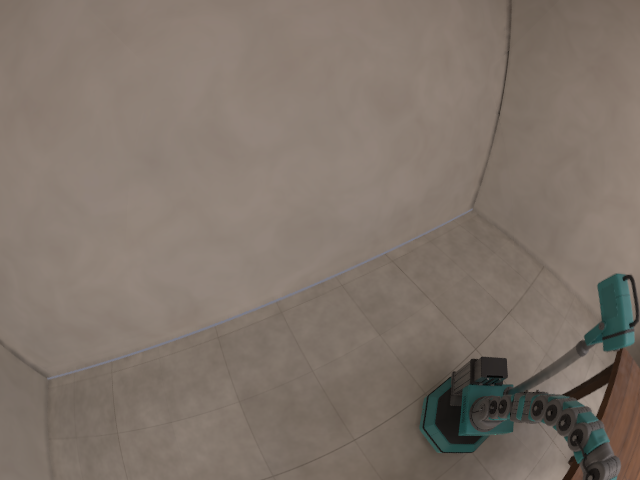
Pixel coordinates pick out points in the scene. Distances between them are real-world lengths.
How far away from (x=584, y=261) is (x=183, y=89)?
3186 mm

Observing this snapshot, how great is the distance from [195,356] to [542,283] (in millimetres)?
3036

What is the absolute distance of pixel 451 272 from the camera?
188.6cm

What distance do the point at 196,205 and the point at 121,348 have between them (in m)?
1.342

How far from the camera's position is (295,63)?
34.94 inches

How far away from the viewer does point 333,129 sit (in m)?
1.186

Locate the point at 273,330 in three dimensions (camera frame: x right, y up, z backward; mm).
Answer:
(-318, -618, -1588)

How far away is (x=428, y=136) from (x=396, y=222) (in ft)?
2.408

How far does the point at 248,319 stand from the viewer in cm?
165.4

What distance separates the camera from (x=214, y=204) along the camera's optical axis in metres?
1.122

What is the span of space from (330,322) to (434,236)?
4.435 ft

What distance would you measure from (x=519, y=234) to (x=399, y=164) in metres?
1.723

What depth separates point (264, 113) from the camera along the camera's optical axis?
38.42 inches

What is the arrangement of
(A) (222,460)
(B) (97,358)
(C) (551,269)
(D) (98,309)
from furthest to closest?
(C) (551,269)
(B) (97,358)
(D) (98,309)
(A) (222,460)

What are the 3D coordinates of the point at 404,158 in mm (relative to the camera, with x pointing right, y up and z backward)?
(575, 555, -1550)

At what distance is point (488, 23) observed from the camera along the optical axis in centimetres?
107.7

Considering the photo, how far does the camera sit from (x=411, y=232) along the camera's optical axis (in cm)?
214.8

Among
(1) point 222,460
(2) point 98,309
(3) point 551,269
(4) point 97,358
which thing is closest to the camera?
(1) point 222,460

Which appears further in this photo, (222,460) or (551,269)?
(551,269)

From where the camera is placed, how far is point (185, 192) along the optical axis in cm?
100.9

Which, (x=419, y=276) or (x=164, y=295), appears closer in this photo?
(x=164, y=295)

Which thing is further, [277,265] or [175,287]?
[277,265]

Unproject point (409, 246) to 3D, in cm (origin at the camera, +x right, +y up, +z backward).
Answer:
(81.6, -5.9, -214.7)
